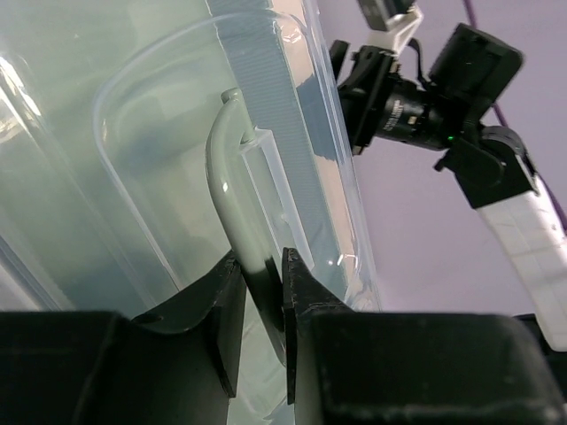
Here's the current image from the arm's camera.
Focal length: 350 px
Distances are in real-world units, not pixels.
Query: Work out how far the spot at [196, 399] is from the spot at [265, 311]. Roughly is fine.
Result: 69 mm
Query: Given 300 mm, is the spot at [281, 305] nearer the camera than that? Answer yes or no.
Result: yes
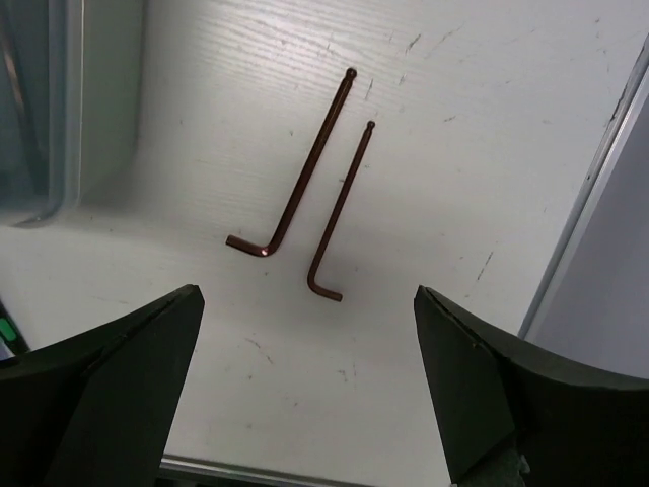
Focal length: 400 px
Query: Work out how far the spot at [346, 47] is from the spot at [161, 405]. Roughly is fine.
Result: 258 mm
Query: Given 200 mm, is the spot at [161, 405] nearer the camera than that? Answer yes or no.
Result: yes
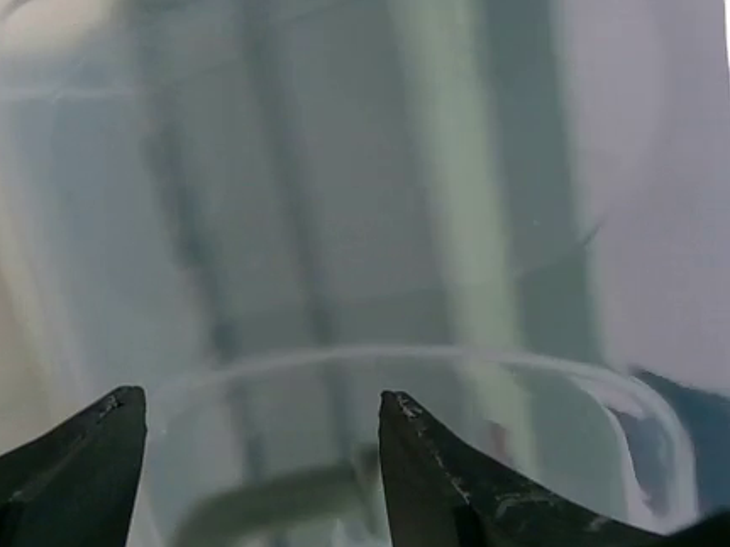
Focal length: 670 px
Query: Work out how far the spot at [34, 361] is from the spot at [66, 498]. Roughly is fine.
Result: 265 mm
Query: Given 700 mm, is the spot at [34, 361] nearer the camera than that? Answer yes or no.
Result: yes
